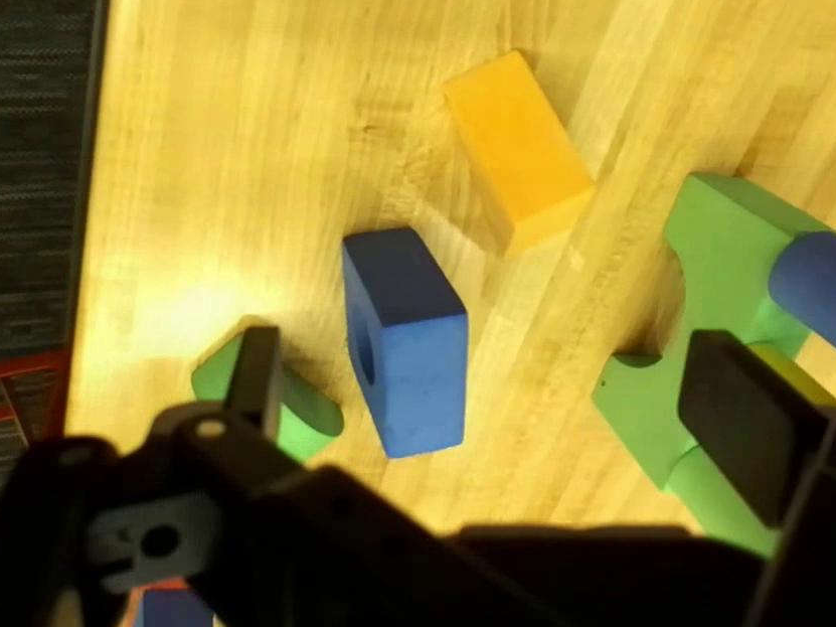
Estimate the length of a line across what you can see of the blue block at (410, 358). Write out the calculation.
Real size ≈ 10.5 cm
Edges: (394, 229), (422, 453)
Size in pixels = √((422 − 394)² + (453 − 229)²) = 226 px
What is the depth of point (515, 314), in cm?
40.4
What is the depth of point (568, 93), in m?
0.34
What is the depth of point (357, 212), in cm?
35.2
